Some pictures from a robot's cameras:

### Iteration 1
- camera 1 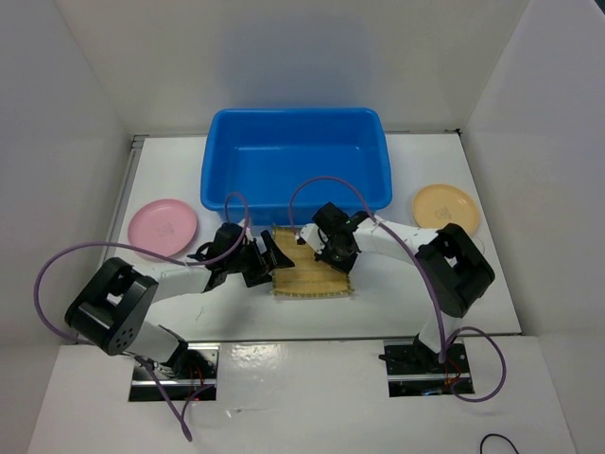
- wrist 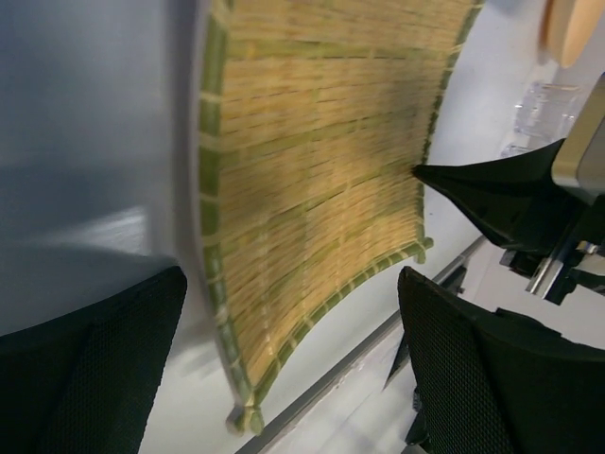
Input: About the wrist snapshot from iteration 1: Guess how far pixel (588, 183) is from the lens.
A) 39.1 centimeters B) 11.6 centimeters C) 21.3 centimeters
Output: B
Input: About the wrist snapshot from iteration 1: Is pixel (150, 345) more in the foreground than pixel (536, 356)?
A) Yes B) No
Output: B

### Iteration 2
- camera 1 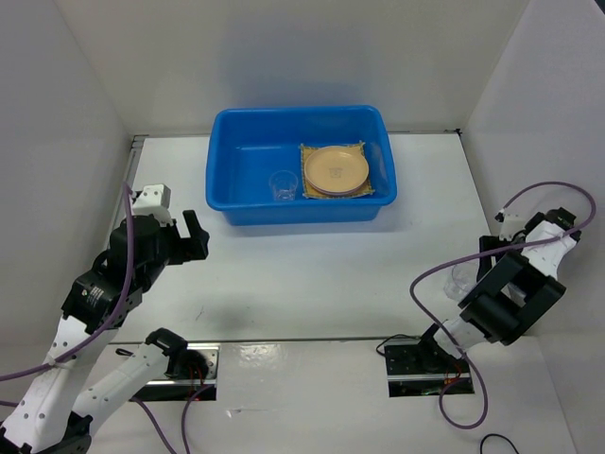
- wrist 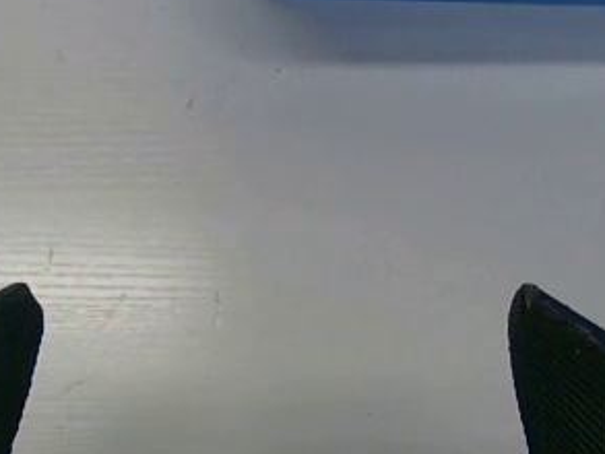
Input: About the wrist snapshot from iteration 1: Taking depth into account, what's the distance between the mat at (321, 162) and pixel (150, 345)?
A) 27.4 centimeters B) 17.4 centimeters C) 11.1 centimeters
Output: C
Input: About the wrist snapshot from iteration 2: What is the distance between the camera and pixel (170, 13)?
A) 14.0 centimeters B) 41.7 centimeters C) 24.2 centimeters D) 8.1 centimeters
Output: B
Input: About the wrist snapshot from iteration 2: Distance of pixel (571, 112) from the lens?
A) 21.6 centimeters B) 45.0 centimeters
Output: B
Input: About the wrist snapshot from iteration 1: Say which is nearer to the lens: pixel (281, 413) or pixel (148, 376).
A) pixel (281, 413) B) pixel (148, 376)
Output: B
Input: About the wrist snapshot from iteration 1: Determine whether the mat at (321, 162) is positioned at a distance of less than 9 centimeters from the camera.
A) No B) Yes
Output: A
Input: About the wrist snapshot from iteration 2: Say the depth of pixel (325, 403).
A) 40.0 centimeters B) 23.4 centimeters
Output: A
